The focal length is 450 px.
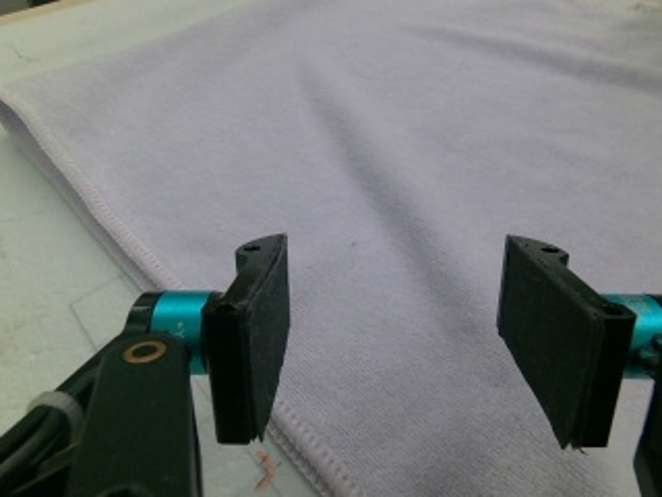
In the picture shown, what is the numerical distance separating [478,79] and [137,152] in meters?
0.201

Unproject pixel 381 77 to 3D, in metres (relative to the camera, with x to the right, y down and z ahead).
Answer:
(0.031, -0.104, 0.273)

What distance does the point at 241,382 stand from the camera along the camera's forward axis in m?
0.074

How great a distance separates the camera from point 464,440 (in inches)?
5.35

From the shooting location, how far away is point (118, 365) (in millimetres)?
66

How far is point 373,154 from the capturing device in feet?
0.738

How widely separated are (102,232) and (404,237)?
12.8cm

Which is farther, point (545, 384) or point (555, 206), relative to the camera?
point (555, 206)

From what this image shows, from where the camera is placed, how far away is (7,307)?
0.171 metres

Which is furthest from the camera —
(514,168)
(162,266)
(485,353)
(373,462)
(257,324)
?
(514,168)

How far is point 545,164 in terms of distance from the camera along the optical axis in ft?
0.720

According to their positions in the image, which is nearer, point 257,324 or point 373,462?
point 257,324

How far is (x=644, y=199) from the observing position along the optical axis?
8.00 inches

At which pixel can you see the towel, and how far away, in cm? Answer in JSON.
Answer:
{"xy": [410, 133], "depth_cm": 23.6}

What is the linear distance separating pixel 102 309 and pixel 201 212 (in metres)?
0.057

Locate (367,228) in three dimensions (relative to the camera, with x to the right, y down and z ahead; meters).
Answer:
(0.016, -0.008, 0.193)

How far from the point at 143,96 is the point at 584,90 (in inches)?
10.34

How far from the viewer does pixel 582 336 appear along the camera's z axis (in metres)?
0.071
